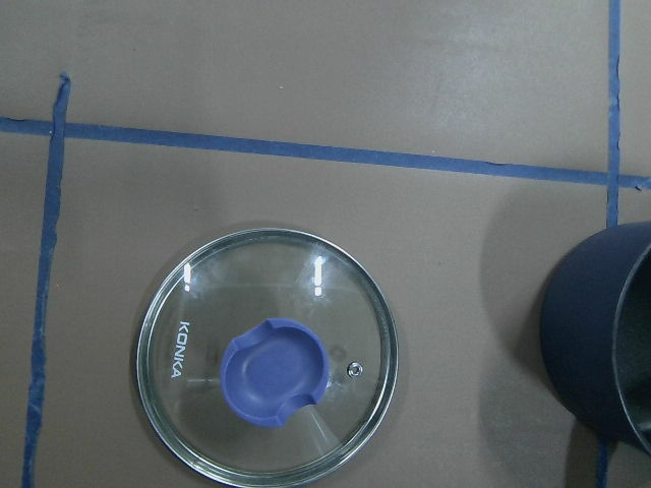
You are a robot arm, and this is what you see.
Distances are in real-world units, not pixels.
1. Tell me the distance between the spot at [155, 23] and the spot at [372, 319]. Tell me briefly.
Straight line: 254 millimetres.
2. Taking depth into account, what's the distance between the spot at [447, 329] and the spot at [143, 16]? Tell me briefly.
Looks like 305 millimetres.
3. What is the distance between the spot at [183, 452] and the spot at [150, 316], measured point to point? Answer in a sentence.
It's about 93 millimetres.
